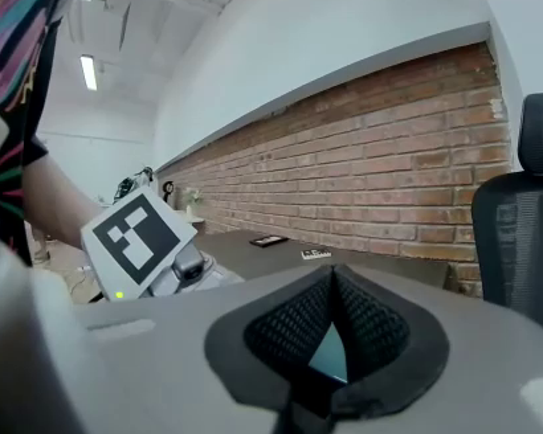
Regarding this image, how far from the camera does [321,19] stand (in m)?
0.543

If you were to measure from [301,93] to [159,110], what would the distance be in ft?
13.365

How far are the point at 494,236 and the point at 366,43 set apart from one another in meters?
0.646

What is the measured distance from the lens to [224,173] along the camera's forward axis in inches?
63.54

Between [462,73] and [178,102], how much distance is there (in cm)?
305.8

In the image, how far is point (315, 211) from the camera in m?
0.873

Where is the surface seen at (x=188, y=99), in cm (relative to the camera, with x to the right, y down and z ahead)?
(-99.7, -123.1, 203.3)

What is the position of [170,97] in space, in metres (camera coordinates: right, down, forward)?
(-1.868, -1.911, 3.079)

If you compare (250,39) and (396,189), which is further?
(250,39)

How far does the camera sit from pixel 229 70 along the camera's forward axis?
1203 mm

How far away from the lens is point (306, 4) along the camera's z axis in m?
0.589

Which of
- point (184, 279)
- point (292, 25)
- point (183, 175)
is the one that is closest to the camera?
point (184, 279)

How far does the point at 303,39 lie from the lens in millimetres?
633

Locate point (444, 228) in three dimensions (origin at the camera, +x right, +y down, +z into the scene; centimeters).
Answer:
(50.1, 6.2, 46.0)

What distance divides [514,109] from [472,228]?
35.0cm

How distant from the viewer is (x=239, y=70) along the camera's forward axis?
3.590ft

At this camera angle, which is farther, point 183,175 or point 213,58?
point 183,175

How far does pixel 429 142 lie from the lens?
444 mm

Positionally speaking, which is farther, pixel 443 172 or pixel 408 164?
pixel 408 164

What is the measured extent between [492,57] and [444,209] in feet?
1.646

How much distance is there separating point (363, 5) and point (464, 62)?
40.4cm

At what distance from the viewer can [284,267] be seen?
0.706 meters

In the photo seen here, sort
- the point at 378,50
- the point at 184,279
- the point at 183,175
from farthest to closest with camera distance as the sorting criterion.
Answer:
the point at 183,175 > the point at 378,50 > the point at 184,279
